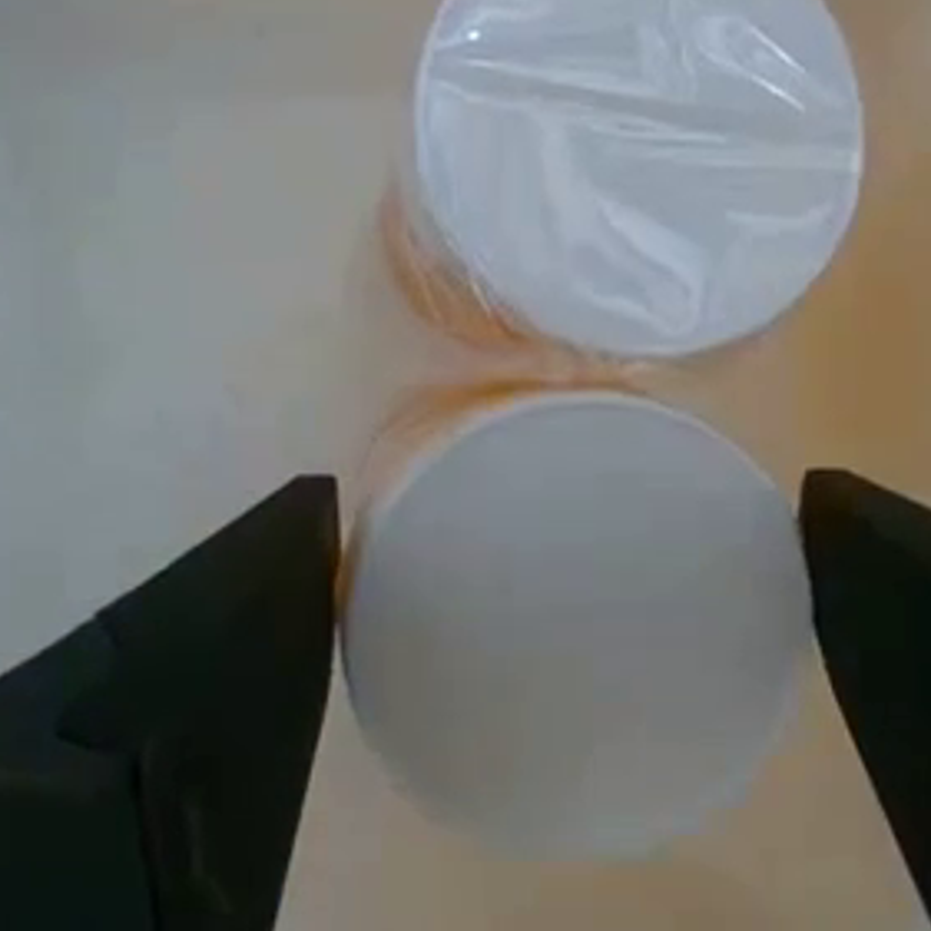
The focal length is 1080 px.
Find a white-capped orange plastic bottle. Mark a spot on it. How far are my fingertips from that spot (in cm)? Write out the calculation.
Where the fingertips would meet: at (587, 529), depth ≈ 10.9 cm
White-capped orange plastic bottle: at (568, 624), depth ≈ 9.2 cm
Ahead = object depth - fingertip depth = 9.2 - 10.9 = -1.7 cm
Right of the fingertips ≈ -0.3 cm
Down from the fingertips ≈ 0.5 cm
Straight-line distance = sqrt(ahead^2 + right^2 + down^2) = sqrt((-1.7)^2 + (-0.3)^2 + 0.5^2) = 1.8 cm
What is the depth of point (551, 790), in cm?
9.1
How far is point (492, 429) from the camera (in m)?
0.093
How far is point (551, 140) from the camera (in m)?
0.100
